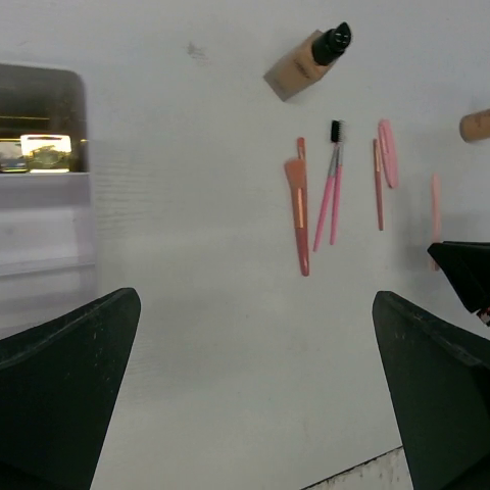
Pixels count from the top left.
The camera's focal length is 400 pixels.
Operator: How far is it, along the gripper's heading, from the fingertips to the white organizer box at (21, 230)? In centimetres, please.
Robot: Looks like 11.3cm.
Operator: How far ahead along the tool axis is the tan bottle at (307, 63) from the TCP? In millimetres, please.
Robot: About 250mm.
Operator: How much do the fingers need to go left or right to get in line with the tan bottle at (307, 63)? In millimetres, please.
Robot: 35mm to the right or so.
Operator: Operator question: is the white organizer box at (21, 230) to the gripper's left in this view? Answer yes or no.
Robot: Yes
